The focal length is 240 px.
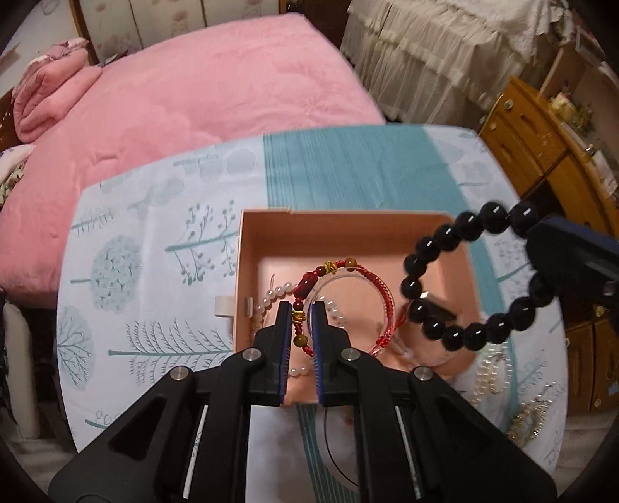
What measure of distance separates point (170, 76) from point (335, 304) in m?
1.11

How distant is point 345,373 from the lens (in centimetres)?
7.5

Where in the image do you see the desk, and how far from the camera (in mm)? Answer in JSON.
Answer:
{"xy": [154, 216], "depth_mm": 239}

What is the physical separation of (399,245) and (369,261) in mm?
33

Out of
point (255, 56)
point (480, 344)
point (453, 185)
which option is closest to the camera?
point (480, 344)

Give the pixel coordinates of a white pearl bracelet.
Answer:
[276, 290]

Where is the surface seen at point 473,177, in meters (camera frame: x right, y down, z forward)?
(0.251, -0.100, 0.277)

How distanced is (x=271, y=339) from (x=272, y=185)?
19.5 cm

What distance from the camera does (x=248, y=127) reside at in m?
0.52

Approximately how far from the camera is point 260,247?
21.3 centimetres

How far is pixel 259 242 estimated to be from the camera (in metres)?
0.21

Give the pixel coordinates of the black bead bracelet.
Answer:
(464,278)

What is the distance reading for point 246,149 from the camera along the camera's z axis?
11.09 inches

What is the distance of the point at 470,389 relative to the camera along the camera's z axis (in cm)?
16.3

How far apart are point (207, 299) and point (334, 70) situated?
848 millimetres

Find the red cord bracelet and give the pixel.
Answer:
(348, 305)

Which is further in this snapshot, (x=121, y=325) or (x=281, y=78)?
(x=281, y=78)

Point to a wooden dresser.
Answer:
(534,135)

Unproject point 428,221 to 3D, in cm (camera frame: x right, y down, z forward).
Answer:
(10.8, -2.1, 18.7)

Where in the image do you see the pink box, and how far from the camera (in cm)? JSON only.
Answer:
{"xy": [247, 247], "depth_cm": 18.9}

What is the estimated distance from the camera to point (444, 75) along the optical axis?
82.3 centimetres

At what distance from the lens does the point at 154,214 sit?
0.789 ft

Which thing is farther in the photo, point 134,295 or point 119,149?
point 119,149
